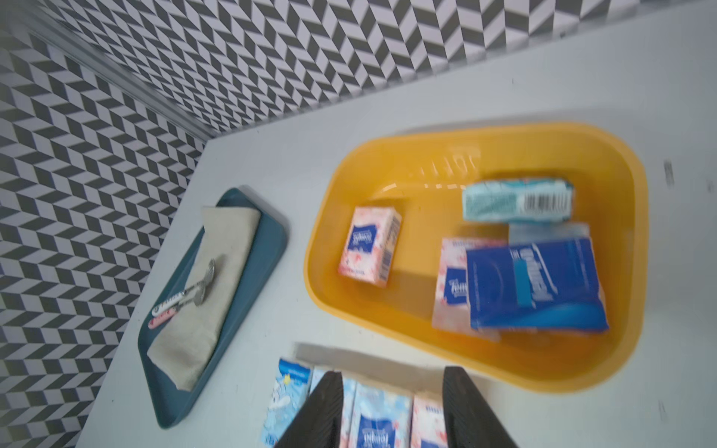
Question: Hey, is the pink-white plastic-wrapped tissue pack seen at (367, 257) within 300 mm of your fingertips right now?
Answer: Yes.

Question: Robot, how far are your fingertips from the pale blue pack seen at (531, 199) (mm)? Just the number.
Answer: 154

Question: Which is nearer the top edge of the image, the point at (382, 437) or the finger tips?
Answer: The finger tips.

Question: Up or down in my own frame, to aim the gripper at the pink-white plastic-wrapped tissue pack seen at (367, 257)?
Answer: down

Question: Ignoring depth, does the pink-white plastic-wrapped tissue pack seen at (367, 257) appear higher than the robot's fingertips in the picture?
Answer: Yes.

